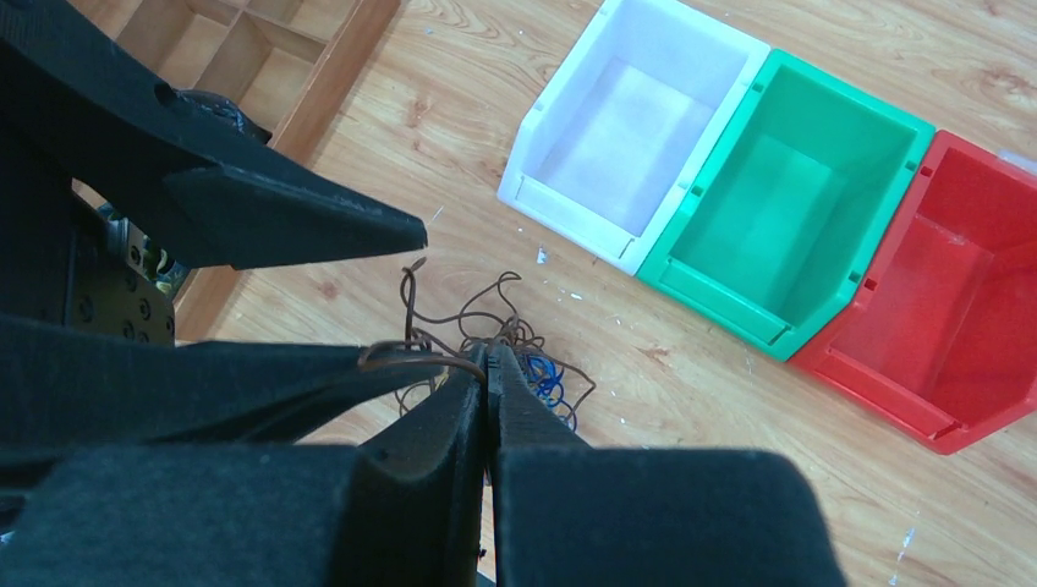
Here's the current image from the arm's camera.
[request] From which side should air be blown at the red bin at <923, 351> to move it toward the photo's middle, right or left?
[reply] Right.
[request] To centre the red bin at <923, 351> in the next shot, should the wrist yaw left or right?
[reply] Right.
